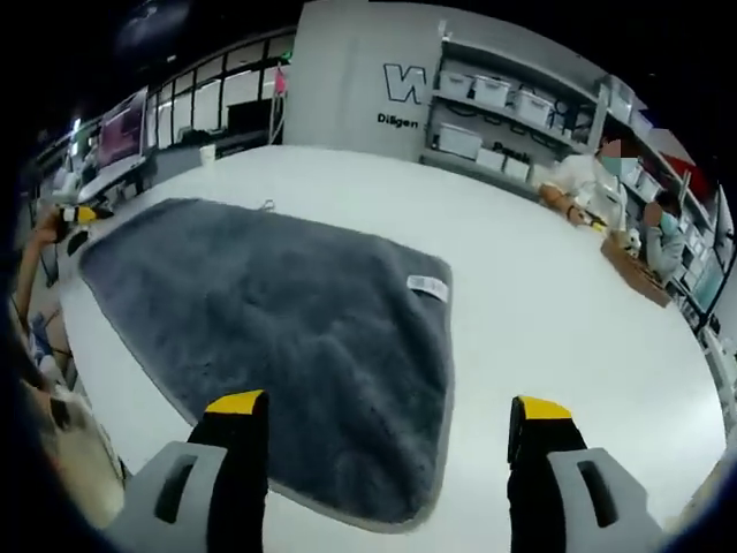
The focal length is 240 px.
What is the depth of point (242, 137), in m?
1.992
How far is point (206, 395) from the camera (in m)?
0.148
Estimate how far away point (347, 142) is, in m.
2.435
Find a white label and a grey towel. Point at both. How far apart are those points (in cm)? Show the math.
White label: at (428, 285), depth ≈ 29.5 cm
Grey towel: at (228, 300), depth ≈ 22.8 cm
Gap in the image plane ≈ 22.5 cm
Depth gap = 29.5 − 22.8 = 6.7 cm
Straight-line distance = √(gap in the image plane² + depth gap²) = √(22.5² + 6.7²) = 23.5 cm
